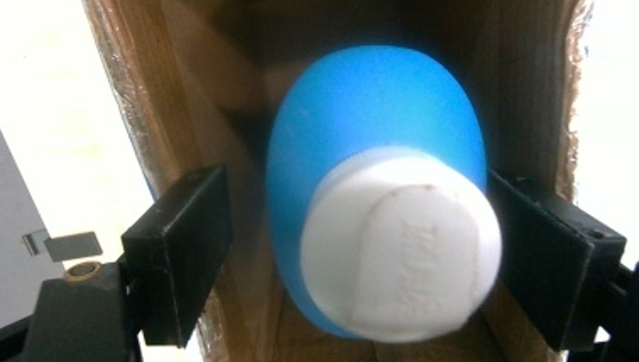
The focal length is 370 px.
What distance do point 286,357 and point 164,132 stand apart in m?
0.101

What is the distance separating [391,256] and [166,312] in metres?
0.045

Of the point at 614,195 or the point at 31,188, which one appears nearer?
the point at 614,195

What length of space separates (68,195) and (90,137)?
56 millimetres

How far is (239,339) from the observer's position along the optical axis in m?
0.121

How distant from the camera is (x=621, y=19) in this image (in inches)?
8.63

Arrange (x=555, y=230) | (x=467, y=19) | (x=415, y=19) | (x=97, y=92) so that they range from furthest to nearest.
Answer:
1. (x=97, y=92)
2. (x=415, y=19)
3. (x=467, y=19)
4. (x=555, y=230)

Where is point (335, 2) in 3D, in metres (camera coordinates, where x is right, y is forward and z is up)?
(0.009, 0.212, 0.104)

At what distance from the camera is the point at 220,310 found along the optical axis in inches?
4.30

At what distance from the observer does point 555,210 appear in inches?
2.75

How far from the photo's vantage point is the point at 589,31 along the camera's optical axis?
76mm

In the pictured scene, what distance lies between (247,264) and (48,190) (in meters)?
0.244

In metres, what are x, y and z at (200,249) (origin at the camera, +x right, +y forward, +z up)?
(-0.026, 0.078, -0.015)

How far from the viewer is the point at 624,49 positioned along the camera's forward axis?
8.83 inches

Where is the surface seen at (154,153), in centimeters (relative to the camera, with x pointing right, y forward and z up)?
(-3.9, 8.5, 0.7)

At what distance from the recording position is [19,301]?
1109mm

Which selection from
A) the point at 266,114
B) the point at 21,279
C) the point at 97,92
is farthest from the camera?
the point at 21,279

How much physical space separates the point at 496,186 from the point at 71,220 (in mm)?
322

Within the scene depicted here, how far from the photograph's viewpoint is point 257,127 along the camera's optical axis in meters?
0.191

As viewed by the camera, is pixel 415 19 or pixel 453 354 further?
pixel 415 19

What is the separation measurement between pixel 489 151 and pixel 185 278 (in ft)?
0.327

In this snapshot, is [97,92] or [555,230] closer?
[555,230]

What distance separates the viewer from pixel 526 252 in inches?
3.01
